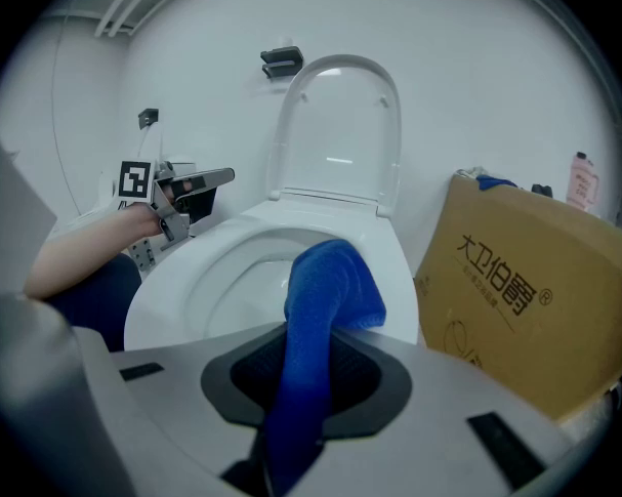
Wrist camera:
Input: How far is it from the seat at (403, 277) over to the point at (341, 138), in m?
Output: 0.440 m
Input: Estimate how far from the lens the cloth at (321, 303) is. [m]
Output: 0.091 m
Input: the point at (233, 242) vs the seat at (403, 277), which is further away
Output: The point at (233, 242)
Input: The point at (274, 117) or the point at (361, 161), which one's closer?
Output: The point at (361, 161)
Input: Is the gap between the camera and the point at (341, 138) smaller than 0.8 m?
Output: Yes
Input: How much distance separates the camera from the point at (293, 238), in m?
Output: 0.402 m
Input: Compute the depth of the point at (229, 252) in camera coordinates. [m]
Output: 0.258 m
